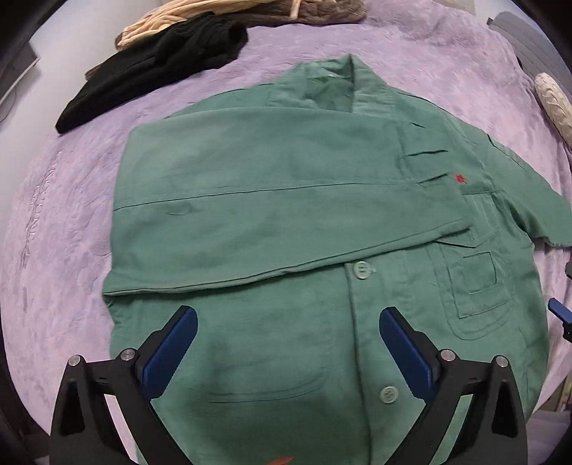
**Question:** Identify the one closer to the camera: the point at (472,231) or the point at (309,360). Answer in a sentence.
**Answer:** Pretty sure it's the point at (309,360).

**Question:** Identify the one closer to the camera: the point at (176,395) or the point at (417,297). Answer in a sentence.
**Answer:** Pretty sure it's the point at (176,395).

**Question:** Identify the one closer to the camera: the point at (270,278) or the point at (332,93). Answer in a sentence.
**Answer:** Pretty sure it's the point at (270,278).

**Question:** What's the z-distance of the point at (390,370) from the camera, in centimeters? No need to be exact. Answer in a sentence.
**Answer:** It's roughly 14 cm from the lens.

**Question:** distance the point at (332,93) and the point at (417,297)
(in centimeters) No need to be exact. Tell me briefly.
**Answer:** Somewhere around 26 cm.

